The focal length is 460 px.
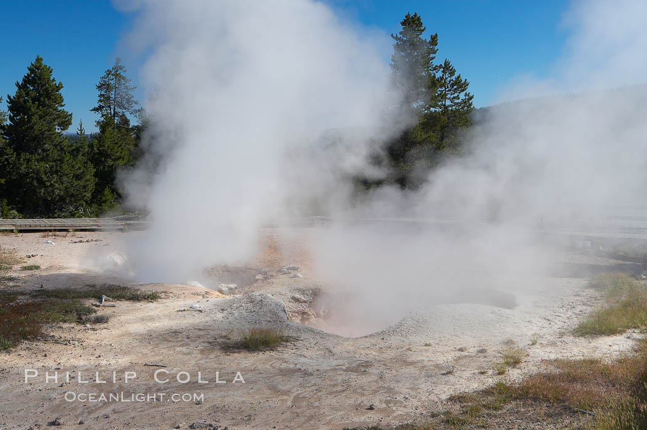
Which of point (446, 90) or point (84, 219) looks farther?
point (446, 90)

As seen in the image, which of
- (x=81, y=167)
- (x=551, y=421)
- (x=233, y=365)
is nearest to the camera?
(x=551, y=421)

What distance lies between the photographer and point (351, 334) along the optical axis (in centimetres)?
857

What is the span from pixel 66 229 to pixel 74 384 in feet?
49.6

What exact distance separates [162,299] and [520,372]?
624cm

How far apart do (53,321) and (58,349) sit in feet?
3.61

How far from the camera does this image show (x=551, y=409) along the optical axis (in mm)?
4001

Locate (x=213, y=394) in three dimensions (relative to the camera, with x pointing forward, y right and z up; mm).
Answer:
(4509, -1064, -1742)

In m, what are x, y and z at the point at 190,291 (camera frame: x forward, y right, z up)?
(9.31, -2.66, -1.53)

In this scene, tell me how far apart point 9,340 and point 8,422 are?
7.20 ft

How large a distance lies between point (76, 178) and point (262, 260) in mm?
17601

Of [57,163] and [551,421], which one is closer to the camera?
[551,421]

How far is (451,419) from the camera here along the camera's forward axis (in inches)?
153

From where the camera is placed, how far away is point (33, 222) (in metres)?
18.3

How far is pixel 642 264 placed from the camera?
1141 cm

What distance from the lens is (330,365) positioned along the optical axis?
211 inches

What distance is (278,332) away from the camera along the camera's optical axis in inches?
257

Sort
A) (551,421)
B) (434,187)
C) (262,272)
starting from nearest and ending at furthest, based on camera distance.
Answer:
(551,421)
(262,272)
(434,187)

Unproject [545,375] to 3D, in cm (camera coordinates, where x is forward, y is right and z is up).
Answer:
(475, 227, -164)

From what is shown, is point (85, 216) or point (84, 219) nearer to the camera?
point (84, 219)

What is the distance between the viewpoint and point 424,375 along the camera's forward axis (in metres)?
5.03

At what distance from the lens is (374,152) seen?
18779 millimetres

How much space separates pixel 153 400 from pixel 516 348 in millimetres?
4339
